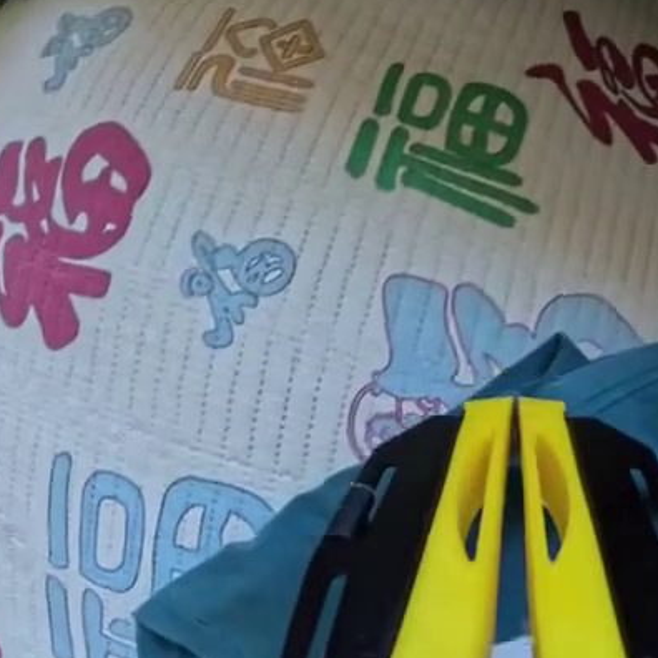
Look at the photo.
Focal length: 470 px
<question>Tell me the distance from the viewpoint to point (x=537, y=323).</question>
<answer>23.5cm</answer>
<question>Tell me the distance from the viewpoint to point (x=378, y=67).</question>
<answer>26.3cm</answer>
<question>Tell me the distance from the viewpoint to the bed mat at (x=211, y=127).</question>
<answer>26.1cm</answer>
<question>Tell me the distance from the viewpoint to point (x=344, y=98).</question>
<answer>26.0cm</answer>
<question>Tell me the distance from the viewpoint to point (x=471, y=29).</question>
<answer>26.7cm</answer>
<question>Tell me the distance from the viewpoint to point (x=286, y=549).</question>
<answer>21.7cm</answer>
